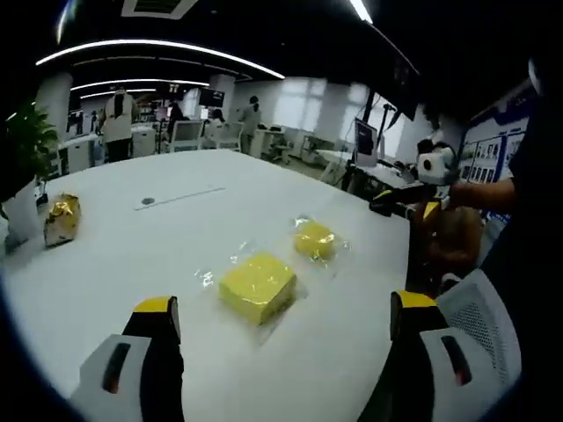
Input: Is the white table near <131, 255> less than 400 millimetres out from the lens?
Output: Yes
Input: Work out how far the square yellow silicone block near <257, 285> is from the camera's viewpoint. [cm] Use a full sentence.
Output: Measured from the camera, the square yellow silicone block near <257, 285> is 21.8 centimetres away.
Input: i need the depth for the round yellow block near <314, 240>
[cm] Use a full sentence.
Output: The round yellow block near <314, 240> lies at roughly 33.9 centimetres from the camera.
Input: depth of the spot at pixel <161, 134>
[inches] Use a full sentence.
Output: The range from the camera to the spot at pixel <161, 134> is 107.2 inches.
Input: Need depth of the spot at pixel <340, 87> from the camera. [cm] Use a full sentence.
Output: The spot at pixel <340, 87> appears at a camera distance of 397.9 centimetres.
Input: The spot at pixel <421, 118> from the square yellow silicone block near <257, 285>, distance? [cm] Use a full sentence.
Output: The estimated distance from the square yellow silicone block near <257, 285> to the spot at pixel <421, 118> is 495.9 centimetres.
